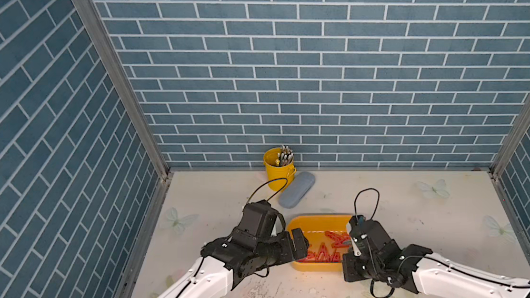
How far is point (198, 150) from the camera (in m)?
1.208
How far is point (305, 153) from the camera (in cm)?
121.5
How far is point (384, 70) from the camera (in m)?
0.984
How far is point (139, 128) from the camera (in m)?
1.103
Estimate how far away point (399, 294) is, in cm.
94.2
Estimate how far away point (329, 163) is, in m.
1.262
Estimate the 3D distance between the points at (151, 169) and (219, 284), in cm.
80.9
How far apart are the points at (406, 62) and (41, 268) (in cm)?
99.0
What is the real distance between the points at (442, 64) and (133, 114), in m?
0.918
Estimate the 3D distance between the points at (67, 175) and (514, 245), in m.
1.188
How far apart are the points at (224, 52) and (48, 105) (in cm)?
42.4
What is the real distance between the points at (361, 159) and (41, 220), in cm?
91.1
